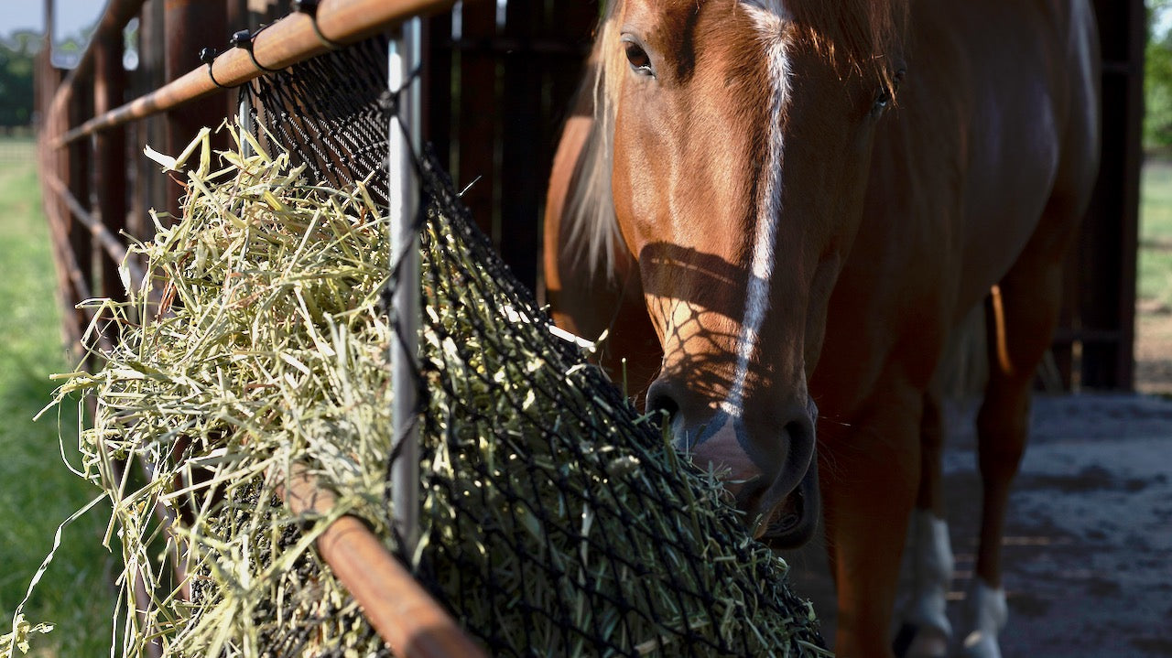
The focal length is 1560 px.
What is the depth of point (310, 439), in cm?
152.2
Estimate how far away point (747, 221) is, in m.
2.159
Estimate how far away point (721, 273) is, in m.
2.153
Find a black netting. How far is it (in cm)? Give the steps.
Pixel: (536, 443)
Opposite edges: (287, 72), (681, 653)
Size in pixels = √((681 − 287)² + (653 − 72)²) = 702 px
True size ≈ 71.0 cm
Distance from the camera = focal length × true size / size in pixels = 1560 × 71.0 / 702 = 157.8 cm
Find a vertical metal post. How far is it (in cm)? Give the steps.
Pixel: (406, 276)
Opposite edges: (406, 24), (406, 553)
Size in pixels = 553 − 24 = 529 px
True size ≈ 47.9 cm
Distance from the camera = focal length × true size / size in pixels = 1560 × 47.9 / 529 = 141.3 cm
